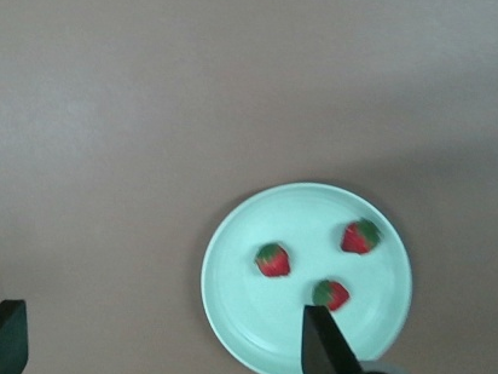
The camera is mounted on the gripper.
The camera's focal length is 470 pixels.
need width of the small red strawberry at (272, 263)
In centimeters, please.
roughly 3.1 centimeters

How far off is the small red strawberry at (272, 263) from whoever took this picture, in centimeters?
44.2 centimeters, roughly.

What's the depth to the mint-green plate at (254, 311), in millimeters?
Roughly 475 millimeters.

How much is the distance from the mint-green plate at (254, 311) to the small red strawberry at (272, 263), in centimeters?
Somewhere around 6.7 centimeters.

